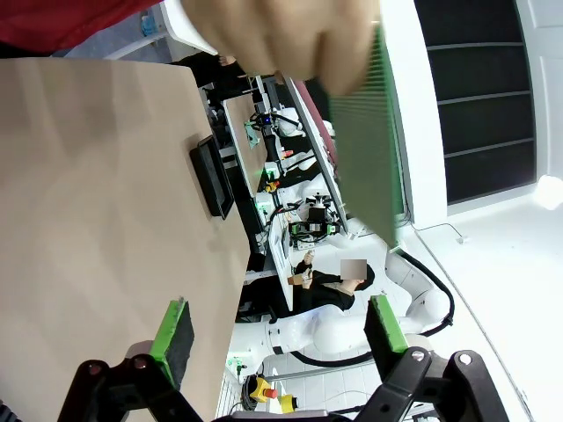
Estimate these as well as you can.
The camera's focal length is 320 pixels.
Compute the depth difference, the spot at pixel [478, 144] minus the spot at pixel [48, 293]. Tell me briefly.
Just about 4.23 m.
I'm trying to figure out how much farther back the spot at pixel [141, 208] is than the spot at pixel [108, 339]. Any idea? Tell me briefly.
by 0.14 m
closest to cam between the spot at pixel [287, 250] and the spot at pixel [268, 272]? Answer in a sentence.
It looks like the spot at pixel [268, 272] is nearer.
Checking: how far is the spot at pixel [533, 166] from my camera right now? Answer in a sentence.
The camera is 4.55 m from the spot at pixel [533, 166].
Now find how far the spot at pixel [533, 166] is from the spot at pixel [141, 208]. Tell me briefly.
Straight line: 6.44 m.
